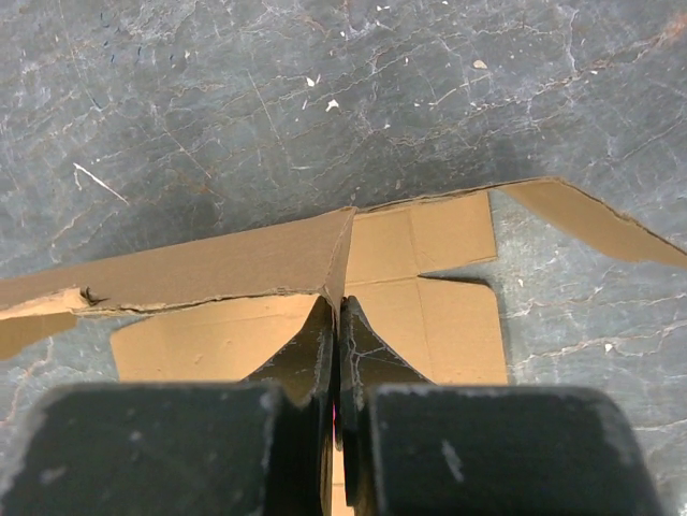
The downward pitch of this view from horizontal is 73°.
